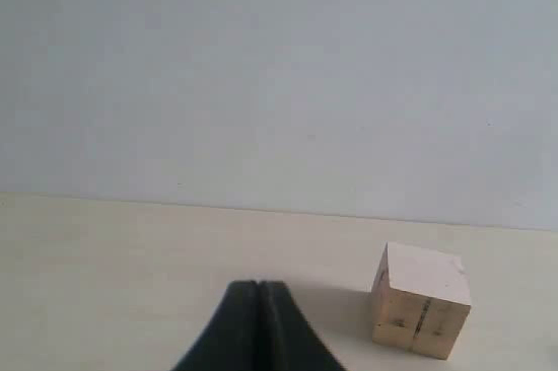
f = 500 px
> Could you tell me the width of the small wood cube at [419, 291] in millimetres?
102 millimetres
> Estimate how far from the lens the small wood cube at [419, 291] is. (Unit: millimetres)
491 millimetres
